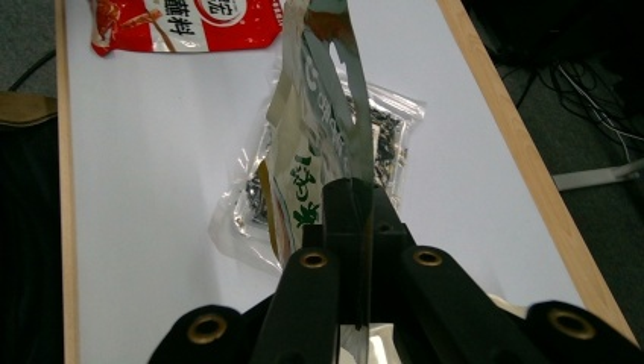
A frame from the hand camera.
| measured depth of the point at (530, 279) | 382 mm |
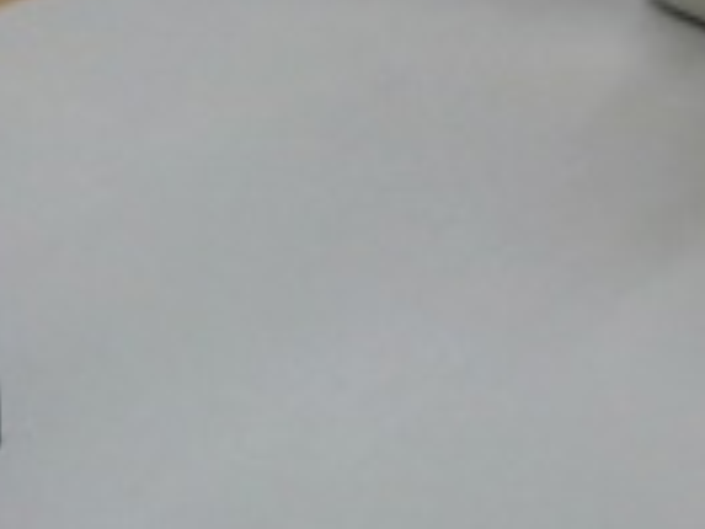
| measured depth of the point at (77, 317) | 312 mm |
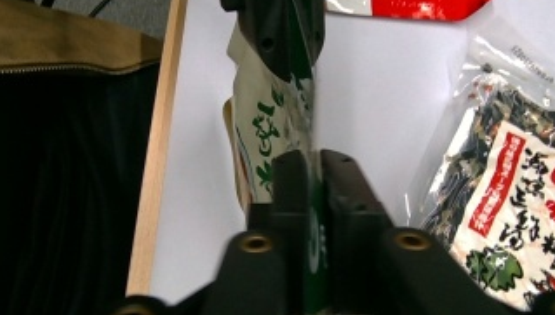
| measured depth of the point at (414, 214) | 235 mm |
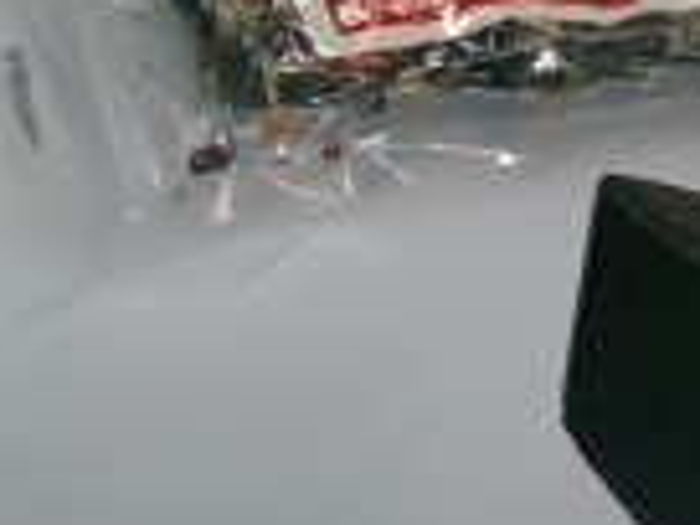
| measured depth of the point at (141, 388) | 204 mm |
